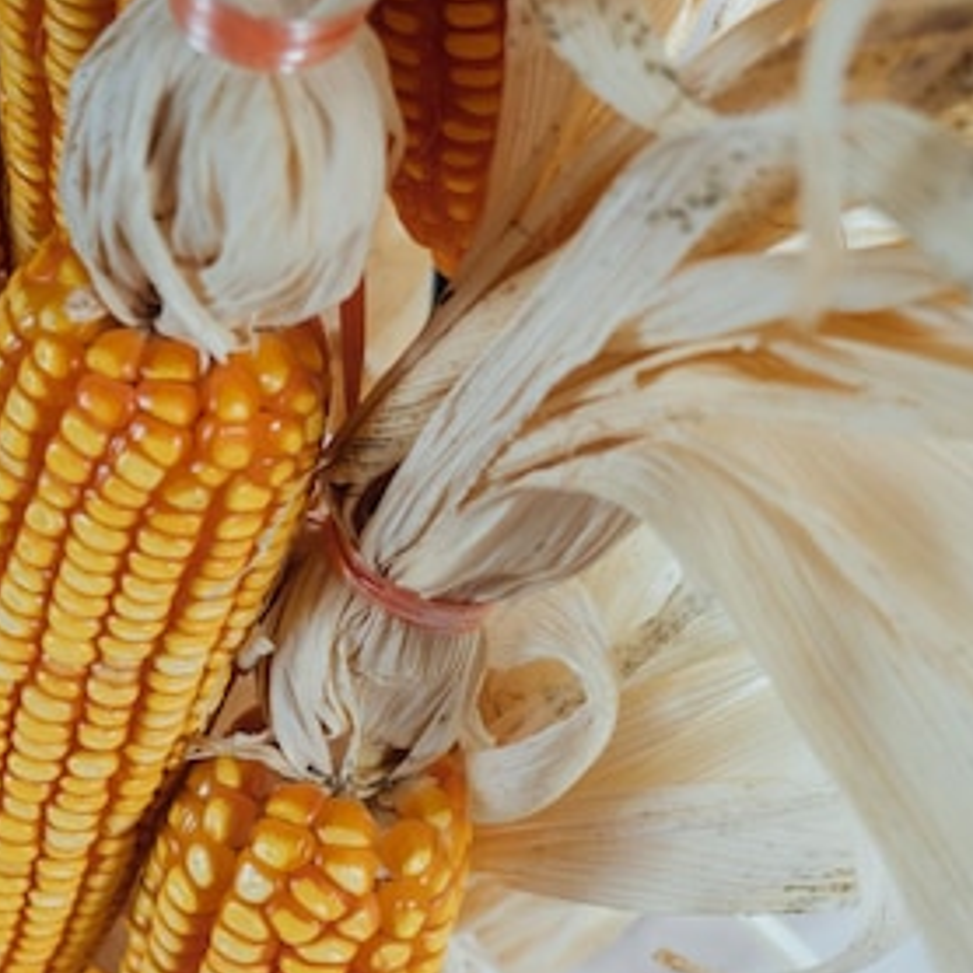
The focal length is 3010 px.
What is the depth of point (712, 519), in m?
0.476
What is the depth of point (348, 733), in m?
0.527
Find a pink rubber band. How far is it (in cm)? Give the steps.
Location: (253, 29)
Edge pixels: (169, 8), (344, 47)
Span in the image = sqrt((344 - 169)^2 + (47 - 8)^2) = 179 px
Real span: about 2.6 cm
Distance from the camera = focal length * real span / span in the image = 3010 * 2.6 / 179 = 43.7 cm
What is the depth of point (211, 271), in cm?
45.2
